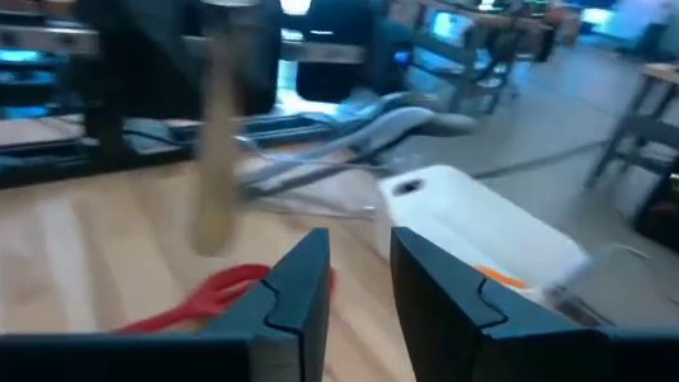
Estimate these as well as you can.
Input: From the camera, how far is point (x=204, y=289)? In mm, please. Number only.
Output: 377
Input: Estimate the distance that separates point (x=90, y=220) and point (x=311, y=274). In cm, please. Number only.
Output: 45.7
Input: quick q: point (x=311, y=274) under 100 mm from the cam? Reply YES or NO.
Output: YES.
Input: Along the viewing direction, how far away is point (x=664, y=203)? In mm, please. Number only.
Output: 2276
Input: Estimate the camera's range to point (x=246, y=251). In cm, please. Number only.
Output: 45.3
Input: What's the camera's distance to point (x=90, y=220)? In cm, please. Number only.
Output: 44.7
